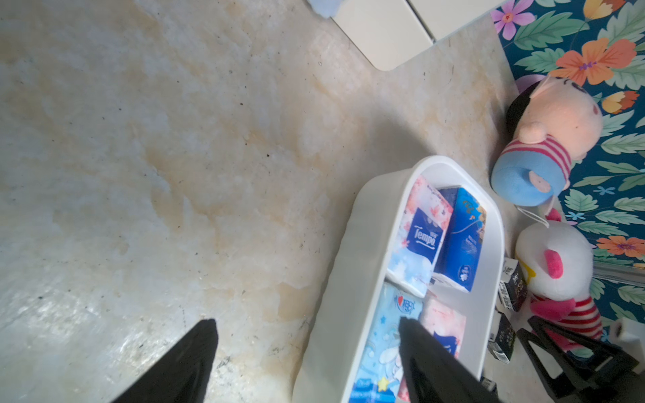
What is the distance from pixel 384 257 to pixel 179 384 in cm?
11.5

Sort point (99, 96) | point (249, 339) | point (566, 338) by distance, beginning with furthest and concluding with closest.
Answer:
point (566, 338) > point (249, 339) > point (99, 96)

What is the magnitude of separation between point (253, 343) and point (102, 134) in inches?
6.20

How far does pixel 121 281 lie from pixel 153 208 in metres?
0.042

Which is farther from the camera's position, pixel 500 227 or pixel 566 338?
pixel 566 338

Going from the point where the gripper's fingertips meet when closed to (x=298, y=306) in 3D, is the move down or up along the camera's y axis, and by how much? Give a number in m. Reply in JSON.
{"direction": "down", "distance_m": 0.029}

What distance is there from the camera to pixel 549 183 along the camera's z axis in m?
0.287

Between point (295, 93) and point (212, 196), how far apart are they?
9.8 centimetres

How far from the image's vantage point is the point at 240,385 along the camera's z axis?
163mm

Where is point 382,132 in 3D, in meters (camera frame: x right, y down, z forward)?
(0.070, -0.067, 0.228)

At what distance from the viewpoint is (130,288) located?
0.131m

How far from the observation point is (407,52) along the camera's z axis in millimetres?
189

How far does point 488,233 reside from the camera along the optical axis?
0.214m

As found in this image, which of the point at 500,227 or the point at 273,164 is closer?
the point at 273,164

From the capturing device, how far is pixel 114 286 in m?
0.128

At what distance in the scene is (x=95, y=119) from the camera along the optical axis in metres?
0.123

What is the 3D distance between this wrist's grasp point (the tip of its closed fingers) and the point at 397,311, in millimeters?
84

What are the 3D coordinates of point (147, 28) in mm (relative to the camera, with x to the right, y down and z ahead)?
(-98, -97, 133)

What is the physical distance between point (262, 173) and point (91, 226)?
100mm

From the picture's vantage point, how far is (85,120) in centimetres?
12.1

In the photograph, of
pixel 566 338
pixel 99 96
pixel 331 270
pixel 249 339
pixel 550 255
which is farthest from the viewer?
pixel 550 255

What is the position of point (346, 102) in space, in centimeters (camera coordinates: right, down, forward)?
(3.0, -8.5, 20.5)

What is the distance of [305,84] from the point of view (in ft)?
0.606

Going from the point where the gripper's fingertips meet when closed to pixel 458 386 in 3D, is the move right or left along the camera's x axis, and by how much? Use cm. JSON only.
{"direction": "right", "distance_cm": 4.0}

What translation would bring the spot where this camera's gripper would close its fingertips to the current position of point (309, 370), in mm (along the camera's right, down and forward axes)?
(-3, 68, 74)

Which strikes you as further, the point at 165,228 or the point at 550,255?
the point at 550,255

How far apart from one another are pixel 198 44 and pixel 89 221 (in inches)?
4.66
